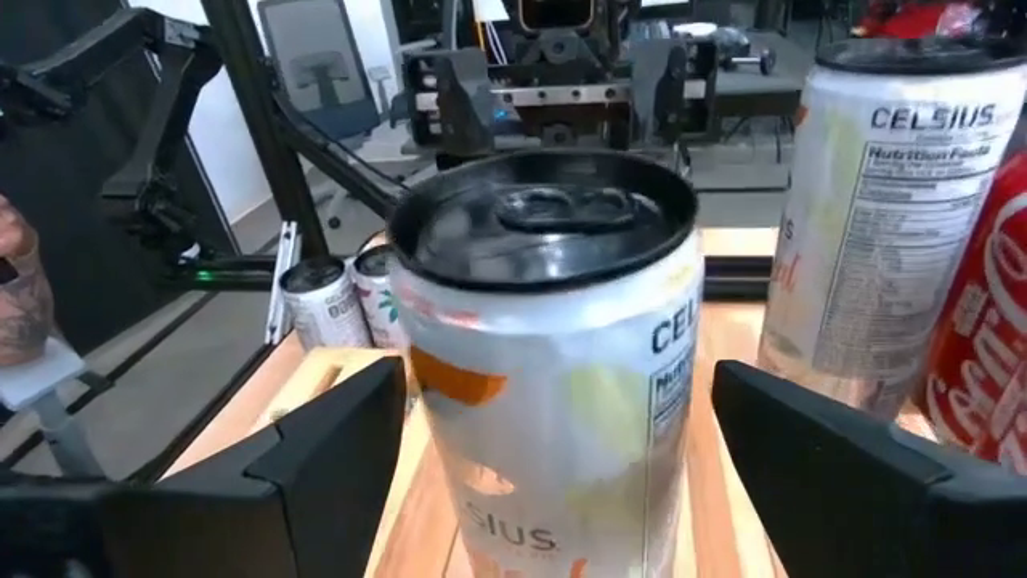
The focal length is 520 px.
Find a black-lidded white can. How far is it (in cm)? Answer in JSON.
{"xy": [318, 289], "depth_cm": 41.8}
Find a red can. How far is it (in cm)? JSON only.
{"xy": [979, 347], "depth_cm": 19.2}
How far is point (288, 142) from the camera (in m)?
0.61
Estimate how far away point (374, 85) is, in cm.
348.1
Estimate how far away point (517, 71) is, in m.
0.31
